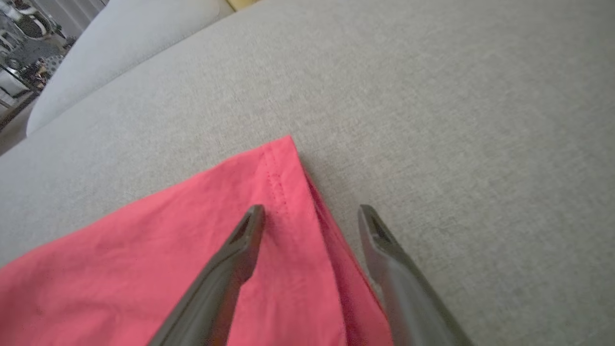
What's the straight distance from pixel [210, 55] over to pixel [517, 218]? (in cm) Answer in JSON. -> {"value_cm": 28.0}
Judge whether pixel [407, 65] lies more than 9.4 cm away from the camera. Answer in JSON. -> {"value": true}
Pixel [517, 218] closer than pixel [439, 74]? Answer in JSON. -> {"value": true}
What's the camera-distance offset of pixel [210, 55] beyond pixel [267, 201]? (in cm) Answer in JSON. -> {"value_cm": 11.7}
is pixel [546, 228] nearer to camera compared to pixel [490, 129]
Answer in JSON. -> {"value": true}
